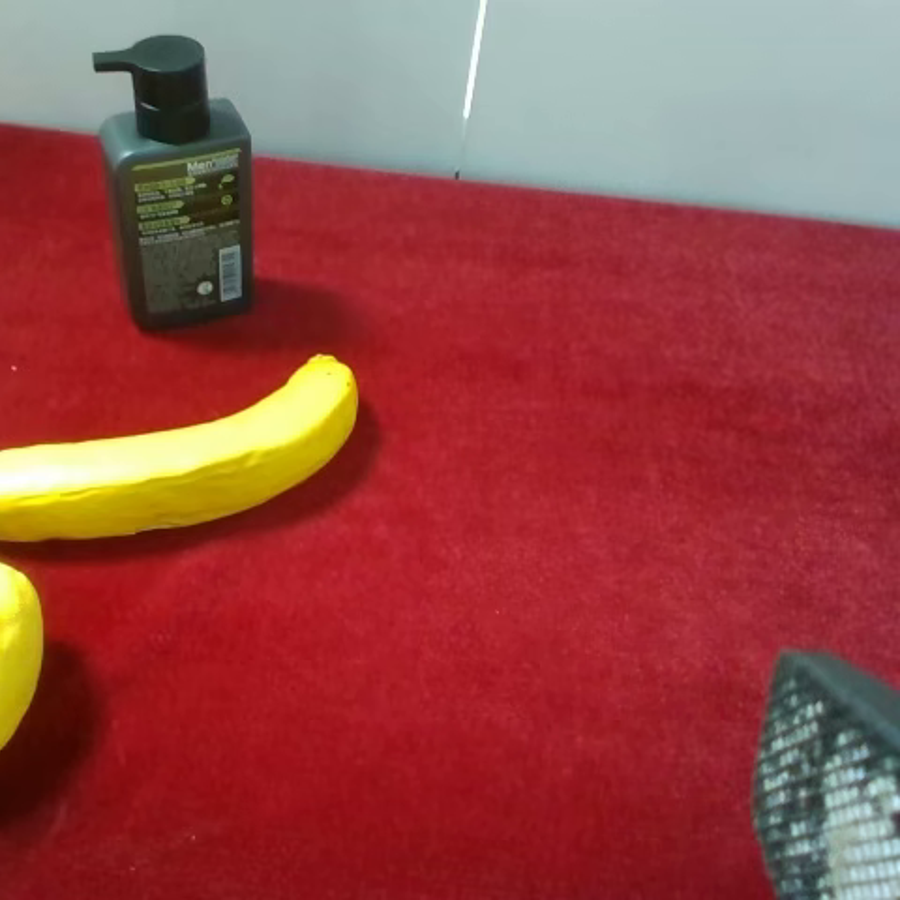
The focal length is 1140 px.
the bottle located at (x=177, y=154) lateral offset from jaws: left 4.5 cm
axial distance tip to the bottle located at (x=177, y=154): 40.4 cm
